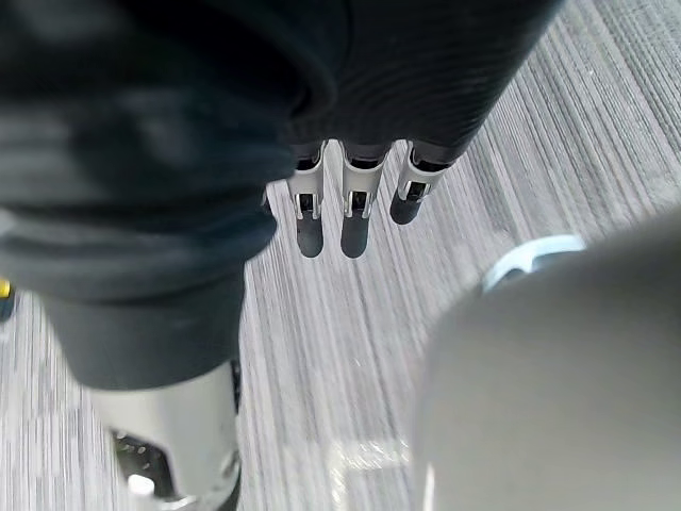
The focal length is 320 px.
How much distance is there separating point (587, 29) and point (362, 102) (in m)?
0.664

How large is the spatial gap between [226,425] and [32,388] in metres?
1.382

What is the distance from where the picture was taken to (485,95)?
7.1 centimetres

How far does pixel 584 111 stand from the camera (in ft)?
1.550

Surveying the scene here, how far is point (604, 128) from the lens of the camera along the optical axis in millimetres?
458

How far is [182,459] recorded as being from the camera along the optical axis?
0.200 feet

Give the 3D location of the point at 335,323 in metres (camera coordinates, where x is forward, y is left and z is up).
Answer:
(0.590, -0.006, -0.101)

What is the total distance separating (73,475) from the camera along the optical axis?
852 mm

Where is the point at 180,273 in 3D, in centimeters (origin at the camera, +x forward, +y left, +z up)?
(5.2, 2.5, -0.1)

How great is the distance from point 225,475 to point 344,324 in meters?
0.518

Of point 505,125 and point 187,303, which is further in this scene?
point 505,125

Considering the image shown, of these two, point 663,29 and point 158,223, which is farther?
point 663,29

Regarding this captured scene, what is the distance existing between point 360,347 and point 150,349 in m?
0.528

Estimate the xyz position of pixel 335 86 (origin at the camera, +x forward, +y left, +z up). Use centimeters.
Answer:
(6.0, -0.1, 3.4)

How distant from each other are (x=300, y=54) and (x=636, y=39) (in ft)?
2.244

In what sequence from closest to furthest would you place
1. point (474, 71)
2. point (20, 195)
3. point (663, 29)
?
point (20, 195), point (474, 71), point (663, 29)

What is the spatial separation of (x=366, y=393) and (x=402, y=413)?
66 mm

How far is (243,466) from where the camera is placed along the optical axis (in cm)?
62.4

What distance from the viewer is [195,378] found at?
0.061m

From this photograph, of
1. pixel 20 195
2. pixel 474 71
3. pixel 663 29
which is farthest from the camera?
pixel 663 29

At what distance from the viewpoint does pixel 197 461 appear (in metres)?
0.063

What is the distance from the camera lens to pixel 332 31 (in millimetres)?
47

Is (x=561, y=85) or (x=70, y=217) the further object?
(x=561, y=85)
